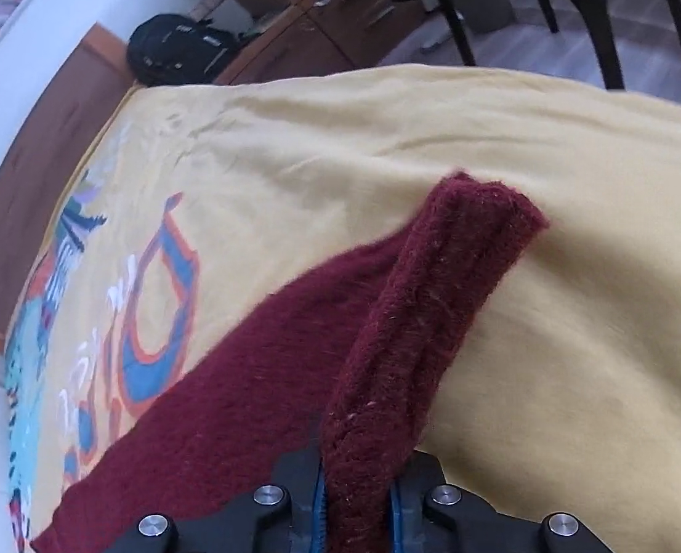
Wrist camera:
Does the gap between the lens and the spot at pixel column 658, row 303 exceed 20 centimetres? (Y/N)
N.
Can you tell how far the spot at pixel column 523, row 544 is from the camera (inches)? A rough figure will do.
Looking through the camera, the spot at pixel column 523, row 544 is about 2 inches away.
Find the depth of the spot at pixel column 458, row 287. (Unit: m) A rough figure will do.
Looking through the camera, the spot at pixel column 458, row 287 is about 0.09 metres away.
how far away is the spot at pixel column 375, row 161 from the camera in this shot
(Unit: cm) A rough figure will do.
The spot at pixel column 375, row 161 appears at a camera distance of 20 centimetres.
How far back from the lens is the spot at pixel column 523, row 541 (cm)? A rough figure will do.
The spot at pixel column 523, row 541 lies at roughly 6 centimetres from the camera.
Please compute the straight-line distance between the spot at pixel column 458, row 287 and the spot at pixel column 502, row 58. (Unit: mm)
A string stretched from the spot at pixel column 458, row 287 to the spot at pixel column 502, row 58 would measure 1320 millimetres.
